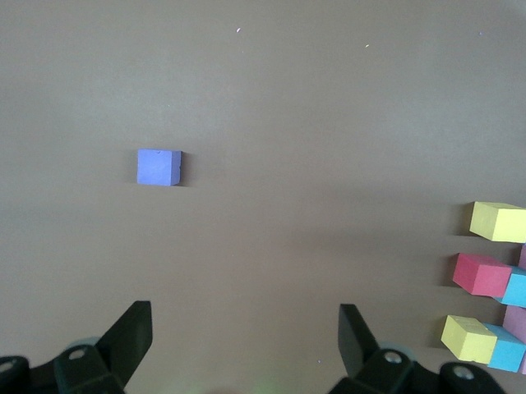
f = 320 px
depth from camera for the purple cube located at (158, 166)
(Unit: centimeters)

53.7 cm

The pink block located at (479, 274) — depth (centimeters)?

56.9 cm

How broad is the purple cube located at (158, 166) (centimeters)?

7.2 cm

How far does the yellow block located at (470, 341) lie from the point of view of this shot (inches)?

23.0 in

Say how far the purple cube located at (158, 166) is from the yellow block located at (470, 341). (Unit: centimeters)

64.7 cm

